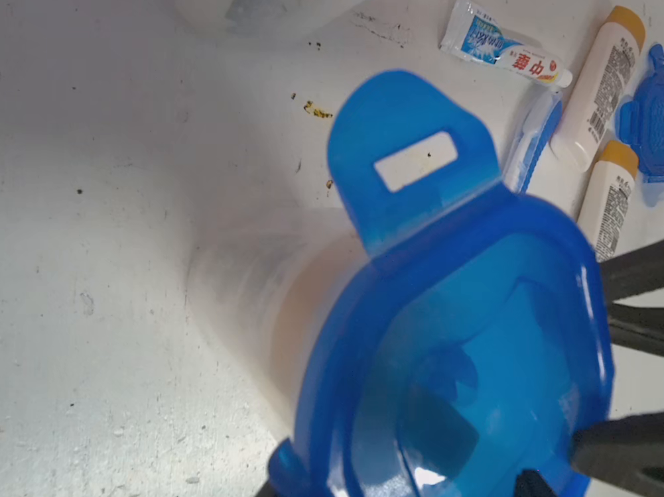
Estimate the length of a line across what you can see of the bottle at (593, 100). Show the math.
Physical size ~ 12.1 cm
Edge pixels: (567, 162), (632, 11)
Size in the image = sqrt((632 - 567)**2 + (162 - 11)**2) = 164 px
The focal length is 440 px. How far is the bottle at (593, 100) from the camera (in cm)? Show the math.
Distance from the camera = focal length * physical size / size in the image = 440 * 12.1 / 164 = 32.5 cm
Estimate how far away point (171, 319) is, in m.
0.188
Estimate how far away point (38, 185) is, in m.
0.159
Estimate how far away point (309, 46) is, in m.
0.214
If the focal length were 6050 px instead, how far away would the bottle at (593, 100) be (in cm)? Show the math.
Distance from the camera = focal length * physical size / size in the image = 6050 * 12.1 / 164 = 446.4 cm
